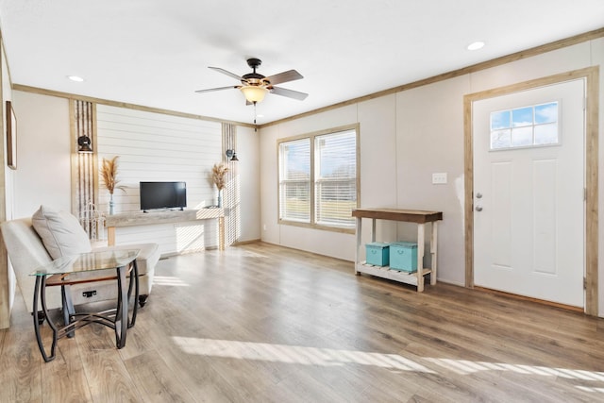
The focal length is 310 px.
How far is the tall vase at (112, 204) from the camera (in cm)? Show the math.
Opposite edges: (111, 193), (111, 215)
Real size: about 32.5 cm
Size in the image = 215 - 193 = 22 px
Depth = focal length * real size / size in the image = 310 * 32.5 / 22 = 458.0 cm
